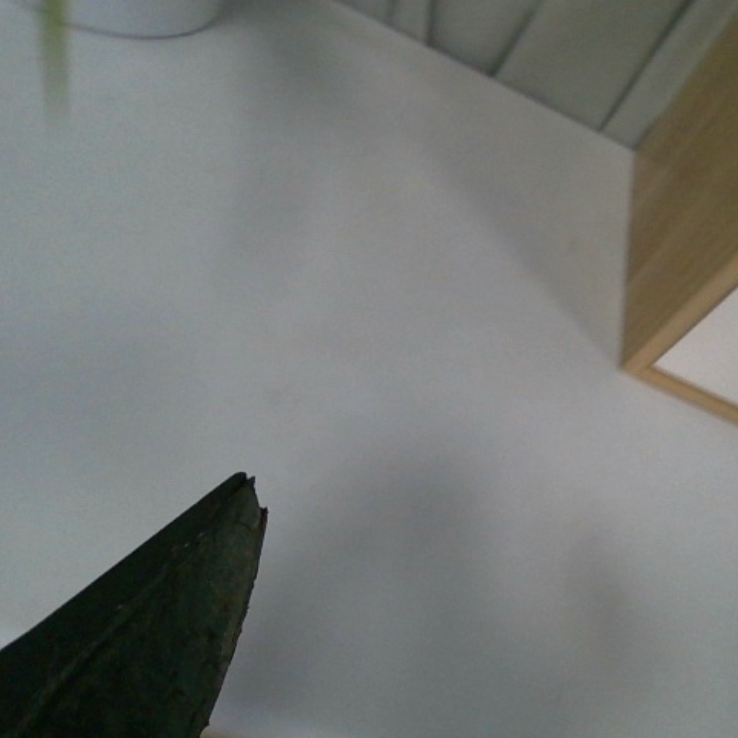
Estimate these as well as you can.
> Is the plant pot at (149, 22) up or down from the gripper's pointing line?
up
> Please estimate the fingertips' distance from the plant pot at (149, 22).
42 cm
